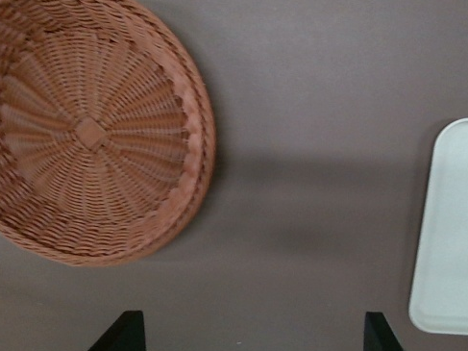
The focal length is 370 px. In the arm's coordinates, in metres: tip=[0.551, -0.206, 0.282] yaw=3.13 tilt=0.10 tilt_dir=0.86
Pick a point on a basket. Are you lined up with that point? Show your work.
Basket: at (95, 124)
Spot straight below the gripper: (289, 183)
Offset right in the image: about -0.216 m
Offset up in the image: about 0.071 m
Image right, in the arm's axes = (cos(yaw), sin(yaw)) = (cos(3.13), sin(3.13)) = (-1.000, 0.012)
Image up, in the arm's axes = (-sin(yaw), cos(yaw)) = (-0.012, -1.000)
Move = offset right * image right + offset up * image up = -0.216 * (-1.000, 0.012) + 0.071 * (-0.012, -1.000) = (0.215, -0.074) m
Goal = tip + move = (0.551, -0.206) + (0.215, -0.074) = (0.766, -0.280) m
Distance to move = sqrt(0.215^2 + (-0.074)^2) = 0.227 m
Lined up (within 0.02 m)? 0.227 >= 0.02, so no
